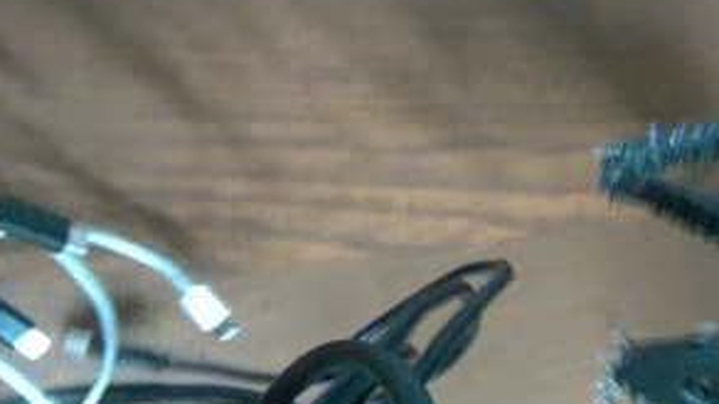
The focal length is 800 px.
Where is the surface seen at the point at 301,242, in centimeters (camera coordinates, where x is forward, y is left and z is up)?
(40.1, 2.7, -2.1)

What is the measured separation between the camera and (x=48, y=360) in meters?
0.348

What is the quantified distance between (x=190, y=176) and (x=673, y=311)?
1.012 feet

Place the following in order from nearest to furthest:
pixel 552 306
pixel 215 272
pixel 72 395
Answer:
pixel 72 395 → pixel 215 272 → pixel 552 306

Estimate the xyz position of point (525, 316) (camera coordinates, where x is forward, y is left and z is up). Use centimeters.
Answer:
(44.5, -9.5, -6.5)

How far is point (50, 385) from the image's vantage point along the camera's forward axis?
1.136 ft

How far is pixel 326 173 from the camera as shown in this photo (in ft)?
1.354

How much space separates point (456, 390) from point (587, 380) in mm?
89

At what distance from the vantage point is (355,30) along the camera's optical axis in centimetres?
43.3

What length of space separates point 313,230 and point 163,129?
0.277 ft

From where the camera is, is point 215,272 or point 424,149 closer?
point 215,272

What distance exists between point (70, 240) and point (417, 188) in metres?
0.173

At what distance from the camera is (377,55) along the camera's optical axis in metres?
0.436

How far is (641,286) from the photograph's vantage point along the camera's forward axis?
483mm

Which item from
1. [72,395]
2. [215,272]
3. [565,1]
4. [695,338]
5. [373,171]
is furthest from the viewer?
[565,1]

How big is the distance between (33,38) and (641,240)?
0.353 m

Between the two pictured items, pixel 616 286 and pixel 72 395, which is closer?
pixel 72 395

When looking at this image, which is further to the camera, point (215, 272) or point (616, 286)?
point (616, 286)

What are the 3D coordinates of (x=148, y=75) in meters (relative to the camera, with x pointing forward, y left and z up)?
(0.386, 0.095, 0.058)

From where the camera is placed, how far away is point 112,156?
14.68 inches

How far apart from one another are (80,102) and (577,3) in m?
0.301

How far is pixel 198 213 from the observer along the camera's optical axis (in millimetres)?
384

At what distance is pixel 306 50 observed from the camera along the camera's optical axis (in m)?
0.420
